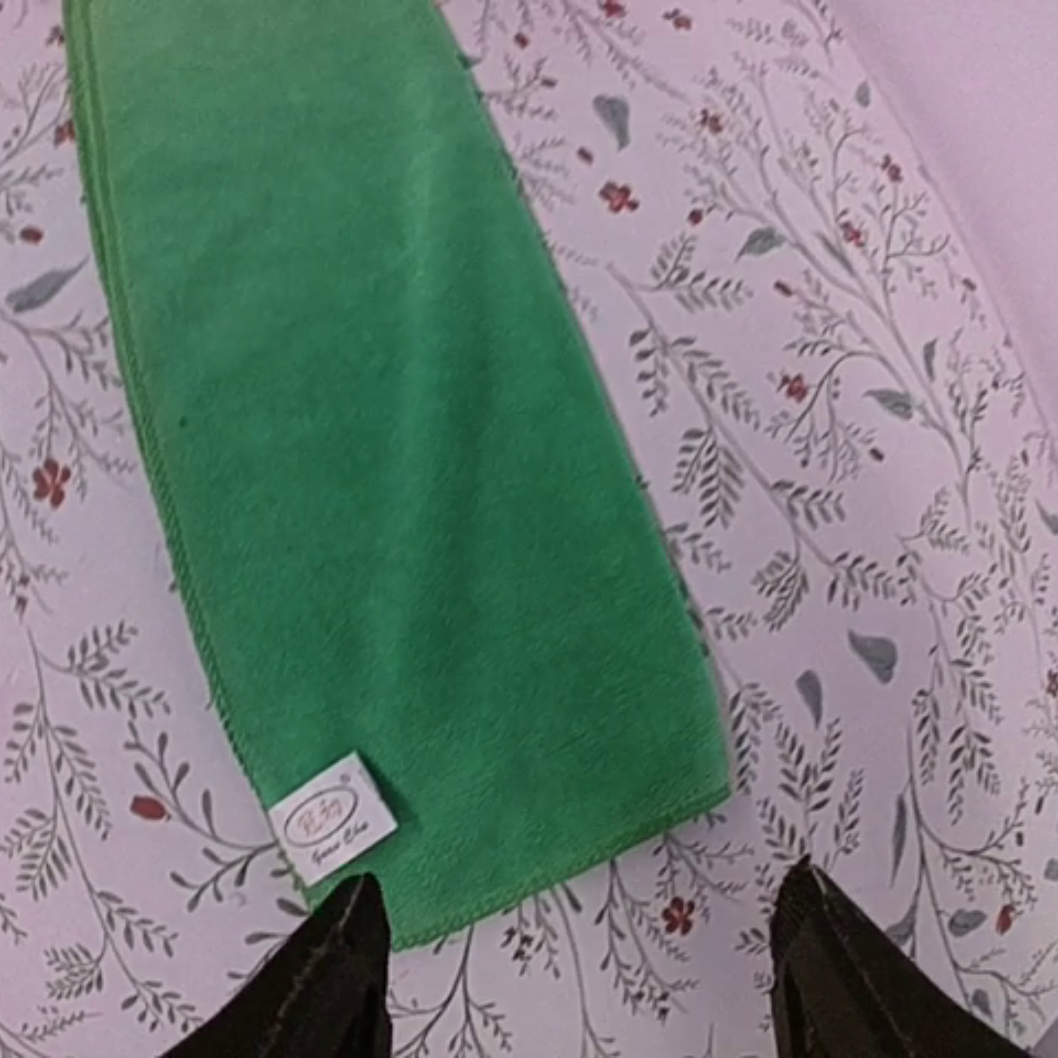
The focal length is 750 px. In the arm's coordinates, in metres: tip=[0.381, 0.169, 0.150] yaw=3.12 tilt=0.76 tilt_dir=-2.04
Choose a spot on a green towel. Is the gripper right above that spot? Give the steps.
Green towel: at (428, 583)
Where the gripper would land: (417, 797)
Offset right in the image ≈ 0.004 m
Offset up in the image ≈ 0.064 m
Image right, in the arm's axes = (cos(yaw), sin(yaw)) = (cos(3.12), sin(3.12)) = (-1.000, 0.022)
Image up, in the arm's axes = (-sin(yaw), cos(yaw)) = (-0.022, -1.000)
Move = offset right * image right + offset up * image up = 0.004 * (-1.000, 0.022) + 0.064 * (-0.022, -1.000) = (-0.005, -0.064) m
Target = tip + move = (0.381, 0.169) + (-0.005, -0.064) = (0.376, 0.105) m
Distance to move = sqrt((-0.005)^2 + (-0.064)^2) = 0.064 m
Lined up (within 0.02 m)? 0.064 >= 0.02, so no
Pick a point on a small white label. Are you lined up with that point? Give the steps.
Small white label: at (336, 816)
Where the gripper would land: (417, 797)
Offset right in the image ≈ -0.025 m
Offset up in the image ≈ -0.007 m
Image right, in the arm's axes = (cos(yaw), sin(yaw)) = (cos(3.12), sin(3.12)) = (-1.000, 0.022)
Image up, in the arm's axes = (-sin(yaw), cos(yaw)) = (-0.022, -1.000)
Move = offset right * image right + offset up * image up = -0.025 * (-1.000, 0.022) + (-0.007) * (-0.022, -1.000) = (0.025, 0.006) m
Target = tip + move = (0.381, 0.169) + (0.025, 0.006) = (0.406, 0.175) m
Distance to move = sqrt(0.025^2 + 0.006^2) = 0.026 m
Lined up (within 0.02 m)? 0.026 >= 0.02, so no
